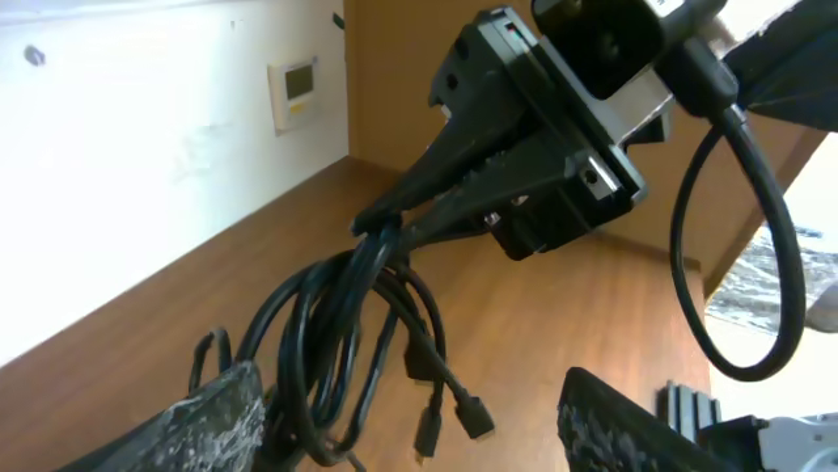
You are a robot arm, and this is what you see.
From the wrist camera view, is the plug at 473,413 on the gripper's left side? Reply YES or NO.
NO.
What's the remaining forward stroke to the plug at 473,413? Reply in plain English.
To be level with the plug at 473,413, the gripper must still advance 7 centimeters.
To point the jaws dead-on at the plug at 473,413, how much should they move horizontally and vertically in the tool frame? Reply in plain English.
Aligning the claw with the plug at 473,413 in the gripper's own frame takes 3 centimeters right and 9 centimeters down.
